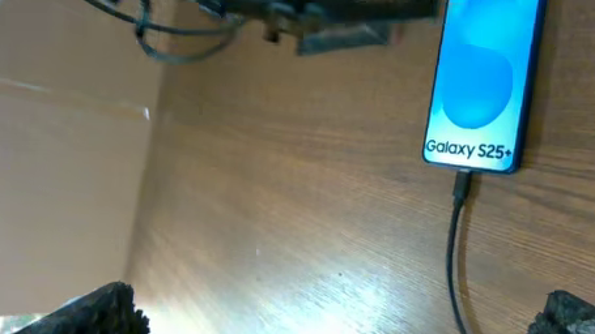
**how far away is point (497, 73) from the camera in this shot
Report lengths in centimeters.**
About 26.7cm

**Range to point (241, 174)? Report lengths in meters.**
About 0.557m

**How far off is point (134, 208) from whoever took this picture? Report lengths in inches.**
About 35.4in

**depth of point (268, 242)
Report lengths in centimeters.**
About 48.6cm

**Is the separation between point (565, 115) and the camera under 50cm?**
Yes

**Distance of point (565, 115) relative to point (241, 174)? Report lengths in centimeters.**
About 39.6cm

